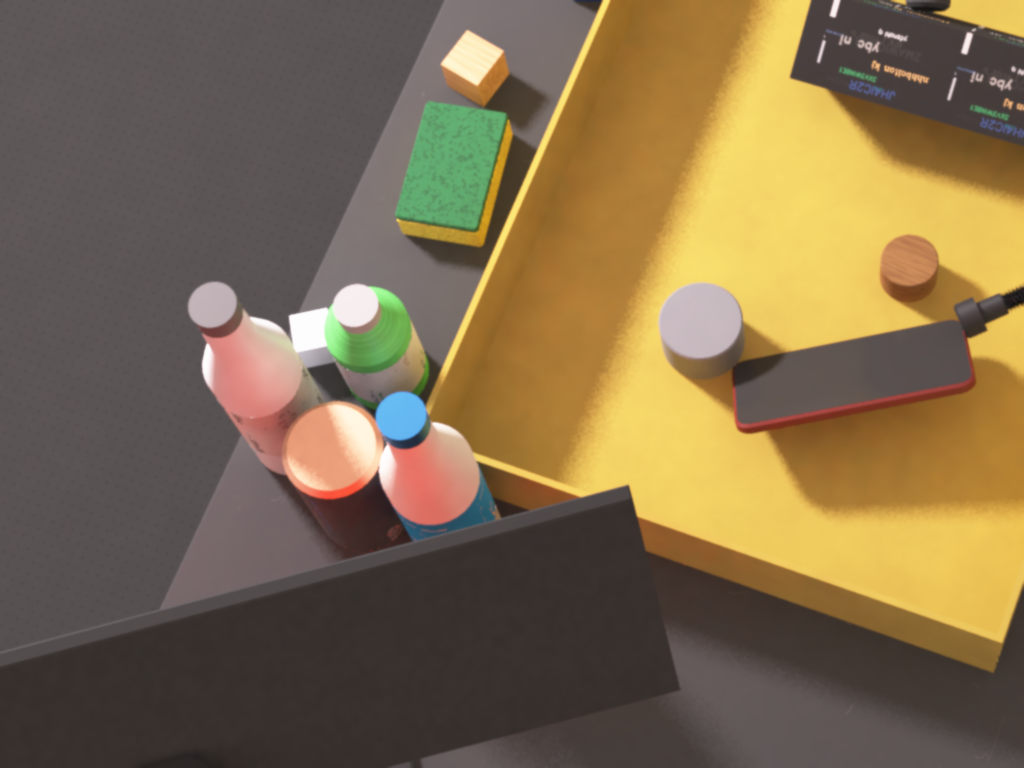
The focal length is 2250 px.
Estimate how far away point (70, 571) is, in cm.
247.0
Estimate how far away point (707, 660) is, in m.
1.48
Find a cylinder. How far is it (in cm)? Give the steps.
Position in the image: (909, 268)
Edge pixels: (909, 235), (909, 301)
Size in pixels = 301 - 235 = 66 px
Physical size ≈ 4.5 cm
Distance from the camera = focal length * physical size / size in pixels = 2250 * 4.5 / 66 = 153.4 cm
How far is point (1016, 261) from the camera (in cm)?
155.3
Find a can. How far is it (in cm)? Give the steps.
Position in the image: (342, 474)
Edge pixels: (304, 499), (380, 459)
Size in pixels = sqrt((380 - 304)^2 + (499 - 459)^2) = 86 px
Physical size ≈ 5.5 cm
Distance from the camera = focal length * physical size / size in pixels = 2250 * 5.5 / 86 = 143.9 cm
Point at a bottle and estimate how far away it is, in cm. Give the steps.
Position in the image: (375, 344)
Edge pixels: (336, 362), (413, 328)
Size in pixels = sqrt((413 - 336)^2 + (362 - 328)^2) = 84 px
Physical size ≈ 5.6 cm
Distance from the camera = focal length * physical size / size in pixels = 2250 * 5.6 / 84 = 150.0 cm
